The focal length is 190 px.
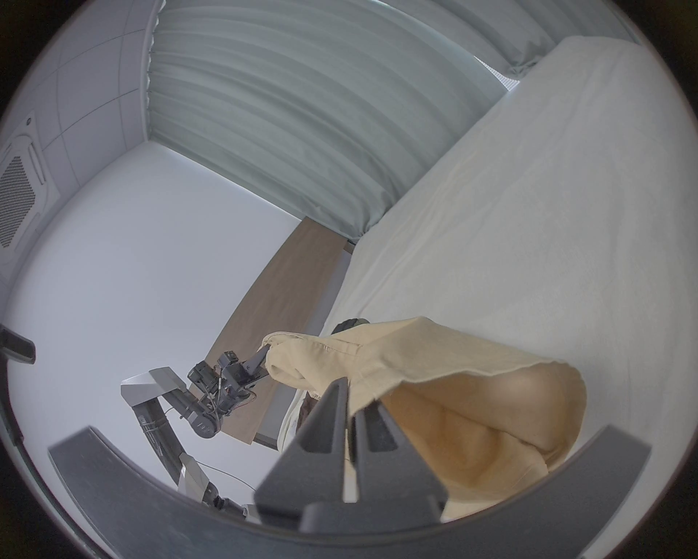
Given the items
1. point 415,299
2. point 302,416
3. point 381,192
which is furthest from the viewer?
point 381,192

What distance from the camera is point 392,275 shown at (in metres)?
0.65

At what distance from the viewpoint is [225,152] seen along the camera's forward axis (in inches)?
44.50

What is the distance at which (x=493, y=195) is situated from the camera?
0.36m

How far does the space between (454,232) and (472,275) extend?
17.3cm

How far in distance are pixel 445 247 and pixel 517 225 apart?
19.5 cm

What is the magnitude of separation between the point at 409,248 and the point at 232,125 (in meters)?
1.46

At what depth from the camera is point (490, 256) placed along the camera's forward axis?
0.993 ft

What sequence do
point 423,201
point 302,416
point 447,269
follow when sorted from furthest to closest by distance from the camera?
point 423,201 → point 302,416 → point 447,269

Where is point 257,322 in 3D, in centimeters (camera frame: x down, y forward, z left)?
(23.8, 97.1, 50.3)

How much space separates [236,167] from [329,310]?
1327mm

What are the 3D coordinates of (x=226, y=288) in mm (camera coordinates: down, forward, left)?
(48, 1006, 731)

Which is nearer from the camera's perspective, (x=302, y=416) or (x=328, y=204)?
(x=302, y=416)

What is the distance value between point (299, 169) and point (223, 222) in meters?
0.67

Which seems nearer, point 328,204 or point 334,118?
point 334,118

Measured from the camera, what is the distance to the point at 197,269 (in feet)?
3.18

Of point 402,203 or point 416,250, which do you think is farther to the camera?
point 402,203

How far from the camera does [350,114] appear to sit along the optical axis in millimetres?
821

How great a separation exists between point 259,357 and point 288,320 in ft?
2.41

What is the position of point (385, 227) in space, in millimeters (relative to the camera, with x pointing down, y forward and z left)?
(-304, 1062, -216)

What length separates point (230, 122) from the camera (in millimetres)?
945

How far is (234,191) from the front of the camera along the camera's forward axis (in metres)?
1.33

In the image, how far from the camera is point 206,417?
11.55 inches
